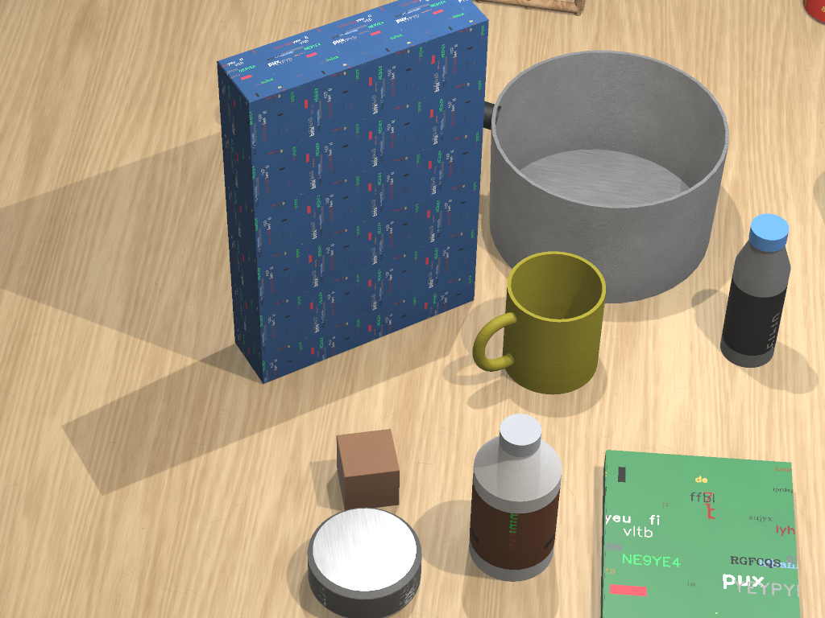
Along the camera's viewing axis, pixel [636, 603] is 1.58 m out.
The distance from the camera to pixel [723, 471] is 1.67 m.
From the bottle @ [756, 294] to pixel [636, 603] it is 0.29 m.
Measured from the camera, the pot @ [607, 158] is 1.95 m away.
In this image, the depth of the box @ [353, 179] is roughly 1.65 m.
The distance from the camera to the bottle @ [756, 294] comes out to 1.72 m.
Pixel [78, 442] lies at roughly 1.71 m from the camera.
